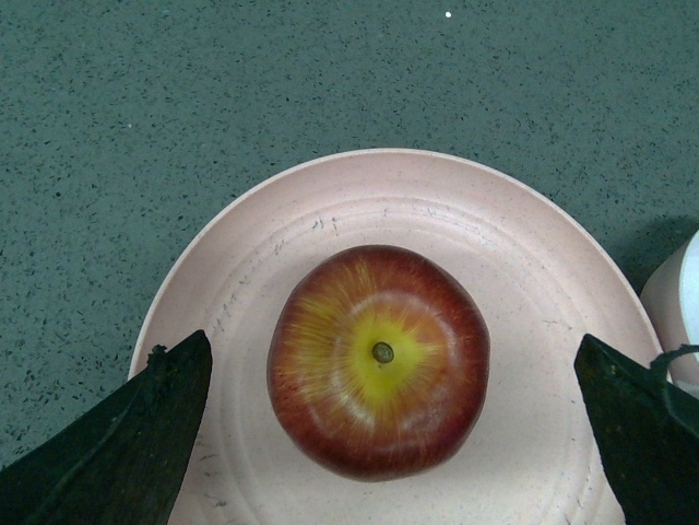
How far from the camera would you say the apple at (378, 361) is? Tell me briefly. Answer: Roughly 13.3 centimetres.
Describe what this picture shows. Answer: A red and yellow apple sits on a pale pink plate on a speckled grey-green surface, with two dark gripper fingers on either side and part of a white object at the right edge.
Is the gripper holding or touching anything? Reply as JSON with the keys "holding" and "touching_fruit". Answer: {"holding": null, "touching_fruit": false}
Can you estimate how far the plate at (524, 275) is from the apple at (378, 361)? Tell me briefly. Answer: Approximately 11.9 centimetres.
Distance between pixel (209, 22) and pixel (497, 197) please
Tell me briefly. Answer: About 21.4 centimetres, straight-line.
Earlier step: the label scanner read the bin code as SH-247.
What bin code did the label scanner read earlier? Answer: SH-247
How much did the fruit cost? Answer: I can't tell its price from a photo.
